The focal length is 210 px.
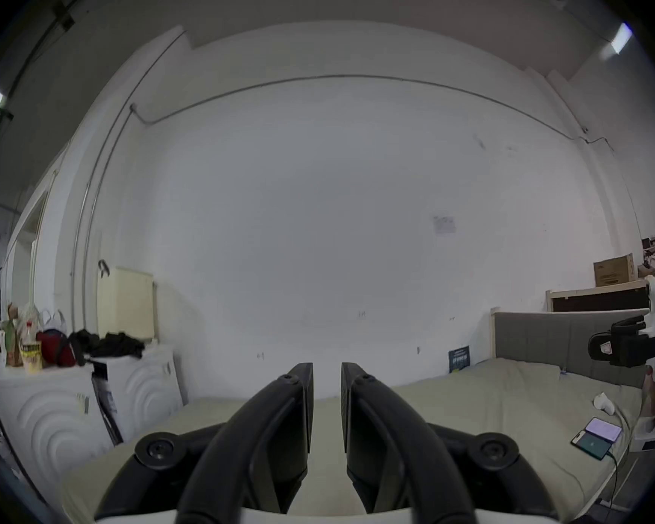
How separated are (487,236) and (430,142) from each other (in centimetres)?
89.6

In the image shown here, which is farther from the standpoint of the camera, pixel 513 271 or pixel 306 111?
pixel 306 111

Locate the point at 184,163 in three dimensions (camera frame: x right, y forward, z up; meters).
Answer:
(-1.241, 1.482, 0.879)

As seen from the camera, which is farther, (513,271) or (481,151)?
(481,151)

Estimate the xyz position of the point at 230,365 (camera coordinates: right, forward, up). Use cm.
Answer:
(-62.5, 118.3, -66.2)

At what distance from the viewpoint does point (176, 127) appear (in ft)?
5.21

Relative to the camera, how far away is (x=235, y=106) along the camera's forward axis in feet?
5.26

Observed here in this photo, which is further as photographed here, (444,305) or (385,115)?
(385,115)

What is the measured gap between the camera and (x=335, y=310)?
1.25m

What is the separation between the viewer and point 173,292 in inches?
50.24

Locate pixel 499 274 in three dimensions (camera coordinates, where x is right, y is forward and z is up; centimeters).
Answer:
(130.2, 128.5, -7.6)

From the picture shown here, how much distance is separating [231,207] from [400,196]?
1178mm

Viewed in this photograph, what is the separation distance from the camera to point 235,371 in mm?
1175

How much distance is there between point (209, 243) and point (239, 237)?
23.5 cm

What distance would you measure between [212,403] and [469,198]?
227.3 centimetres

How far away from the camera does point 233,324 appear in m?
1.24

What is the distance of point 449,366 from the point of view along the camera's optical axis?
1171 mm

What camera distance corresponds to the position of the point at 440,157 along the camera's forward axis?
4.827ft

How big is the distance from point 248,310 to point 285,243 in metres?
0.48

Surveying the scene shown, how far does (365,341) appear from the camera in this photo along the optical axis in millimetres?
1216

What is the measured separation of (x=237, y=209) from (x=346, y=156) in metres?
0.87
